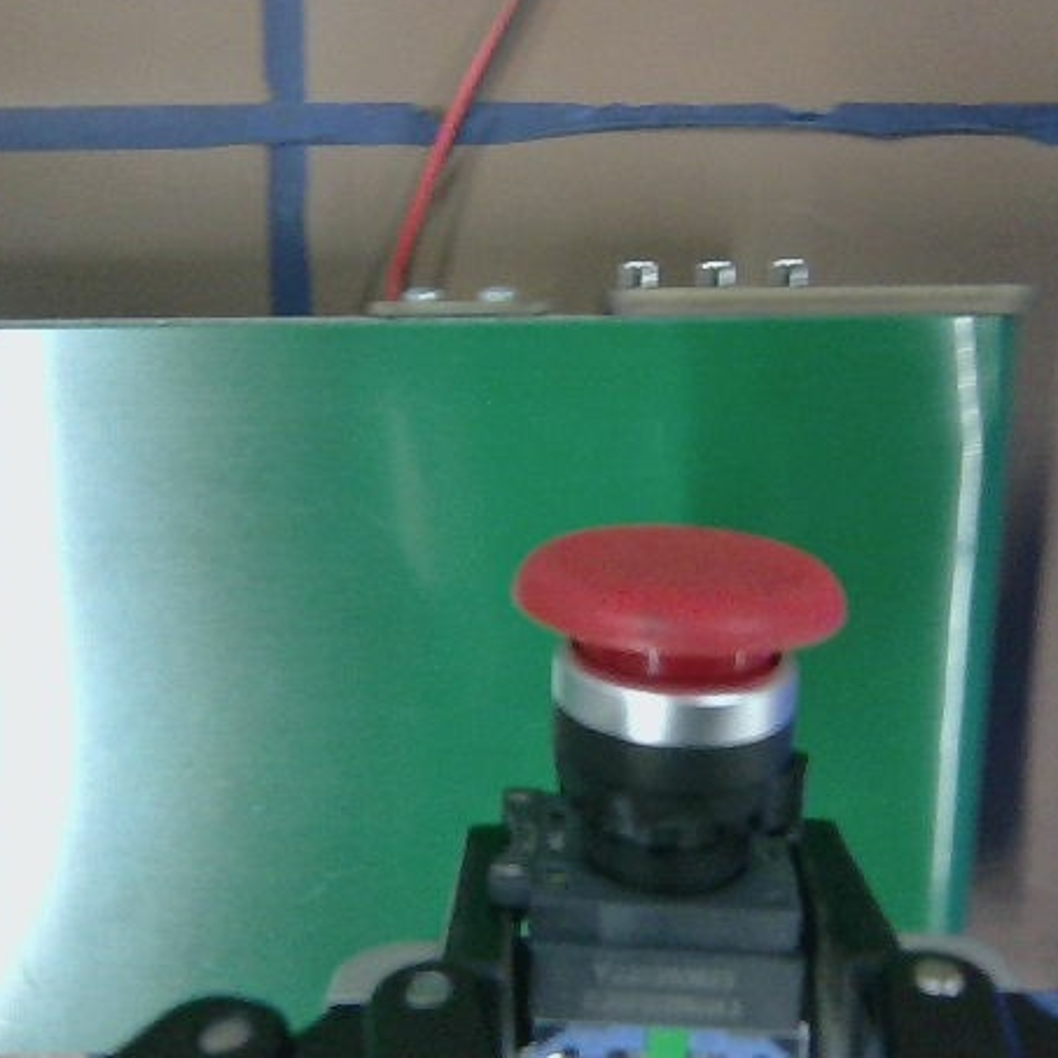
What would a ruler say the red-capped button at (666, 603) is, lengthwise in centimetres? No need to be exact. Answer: 4 cm.
